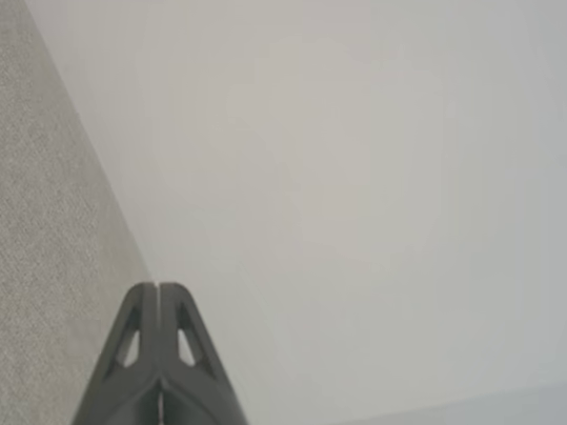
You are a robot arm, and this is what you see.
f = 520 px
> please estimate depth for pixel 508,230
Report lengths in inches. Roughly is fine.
approximately 27 inches
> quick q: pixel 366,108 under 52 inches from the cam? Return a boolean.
true
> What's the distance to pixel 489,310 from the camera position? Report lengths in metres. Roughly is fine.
approximately 0.75 metres
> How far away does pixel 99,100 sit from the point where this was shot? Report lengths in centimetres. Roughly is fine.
approximately 55 centimetres
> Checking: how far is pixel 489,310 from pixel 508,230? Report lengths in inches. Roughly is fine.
approximately 5 inches
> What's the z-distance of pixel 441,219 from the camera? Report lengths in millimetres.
approximately 675 millimetres
